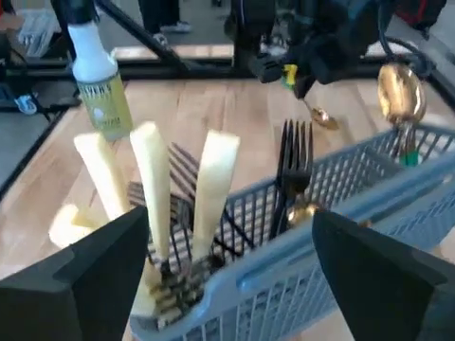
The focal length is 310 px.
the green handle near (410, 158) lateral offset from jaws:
7.9 inches right
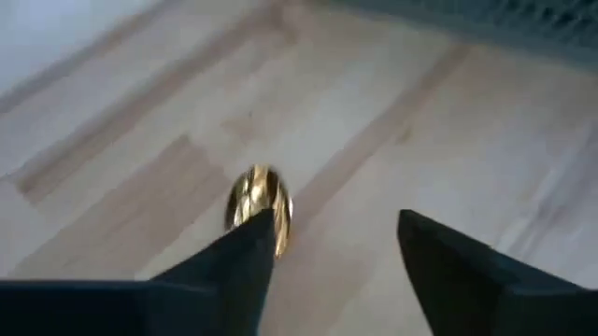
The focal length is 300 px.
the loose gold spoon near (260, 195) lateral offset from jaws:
1.3 inches left
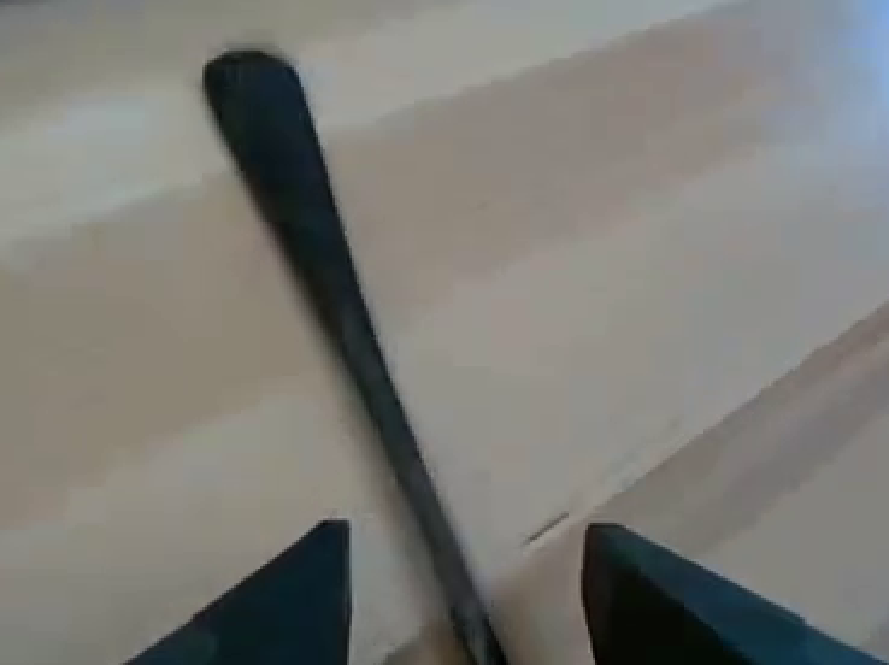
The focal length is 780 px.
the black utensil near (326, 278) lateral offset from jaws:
0.8 inches left
